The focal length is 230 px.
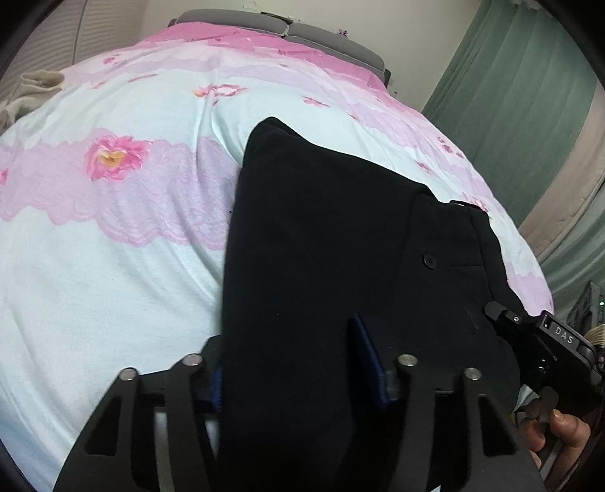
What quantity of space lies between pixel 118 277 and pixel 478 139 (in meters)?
2.12

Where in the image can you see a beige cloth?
(34,85)

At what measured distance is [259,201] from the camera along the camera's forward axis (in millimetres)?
139

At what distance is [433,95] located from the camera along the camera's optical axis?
1671 mm

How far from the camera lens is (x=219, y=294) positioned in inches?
4.84

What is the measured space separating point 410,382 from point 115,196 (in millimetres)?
209

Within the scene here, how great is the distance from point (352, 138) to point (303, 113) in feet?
0.26

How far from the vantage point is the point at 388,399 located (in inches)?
2.40

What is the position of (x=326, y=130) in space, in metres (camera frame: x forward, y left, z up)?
(0.281, -0.038, 0.172)

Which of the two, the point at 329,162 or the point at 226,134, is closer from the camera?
the point at 329,162

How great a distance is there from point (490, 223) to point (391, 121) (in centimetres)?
34.5

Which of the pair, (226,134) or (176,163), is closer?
(176,163)

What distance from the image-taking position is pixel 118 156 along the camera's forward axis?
0.507 feet

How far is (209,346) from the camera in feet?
0.28

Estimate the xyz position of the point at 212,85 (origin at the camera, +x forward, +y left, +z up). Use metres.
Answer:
(0.285, 0.141, 0.282)

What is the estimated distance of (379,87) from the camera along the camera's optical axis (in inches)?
42.86

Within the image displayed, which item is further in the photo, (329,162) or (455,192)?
(455,192)

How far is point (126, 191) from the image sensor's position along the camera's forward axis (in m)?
0.14
